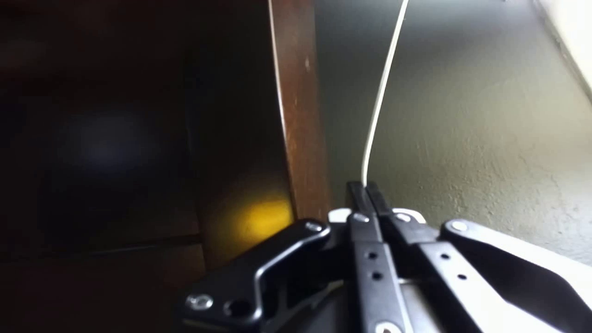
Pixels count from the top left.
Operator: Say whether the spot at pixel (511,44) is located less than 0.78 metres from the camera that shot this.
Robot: Yes
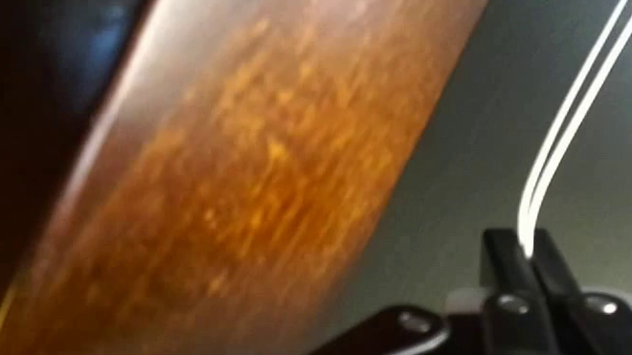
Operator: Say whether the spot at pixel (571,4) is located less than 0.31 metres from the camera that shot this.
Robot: No
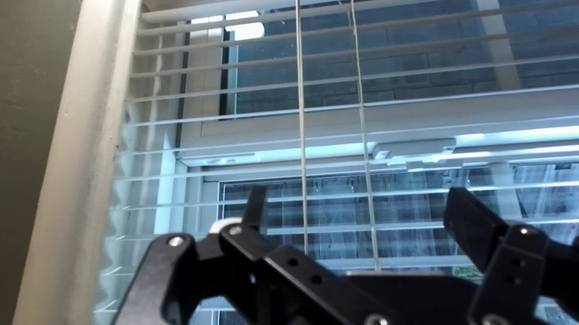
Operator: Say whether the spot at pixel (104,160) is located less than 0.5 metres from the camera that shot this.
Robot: Yes
